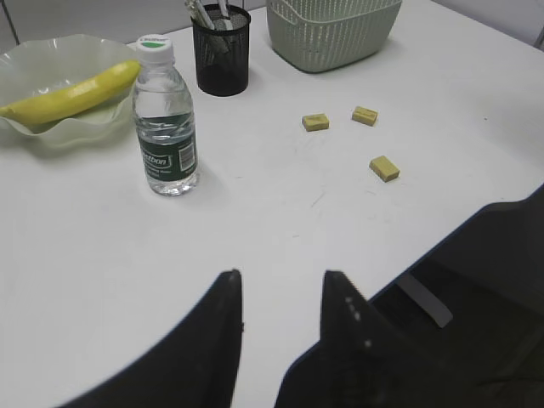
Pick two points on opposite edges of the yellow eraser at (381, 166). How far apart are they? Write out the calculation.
Actual span ≈ 3.3 cm
Edge pixels: (374, 159), (394, 178)
Span in pixels = √((394 - 374)² + (178 - 159)²) = 28 px
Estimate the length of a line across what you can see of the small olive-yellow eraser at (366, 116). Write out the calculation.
Actual span ≈ 3.3 cm
Edge pixels: (353, 112), (375, 119)
Span in pixels = √((375 - 353)² + (119 - 112)²) = 23 px
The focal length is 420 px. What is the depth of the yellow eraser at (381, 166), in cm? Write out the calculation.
Depth = focal length · actual span / span in pixels = 420 · 3.3 / 28 = 49.5 cm
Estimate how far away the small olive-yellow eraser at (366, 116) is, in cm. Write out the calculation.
Depth = focal length · actual span / span in pixels = 420 · 3.3 / 23 = 60.3 cm
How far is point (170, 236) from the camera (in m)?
0.44
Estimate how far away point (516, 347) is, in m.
1.14
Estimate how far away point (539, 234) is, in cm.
106.2
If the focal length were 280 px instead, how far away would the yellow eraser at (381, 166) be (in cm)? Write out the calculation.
Depth = focal length · actual span / span in pixels = 280 · 3.3 / 28 = 33.0 cm
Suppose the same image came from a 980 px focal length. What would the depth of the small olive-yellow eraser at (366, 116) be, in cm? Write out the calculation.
Depth = focal length · actual span / span in pixels = 980 · 3.3 / 23 = 140.6 cm
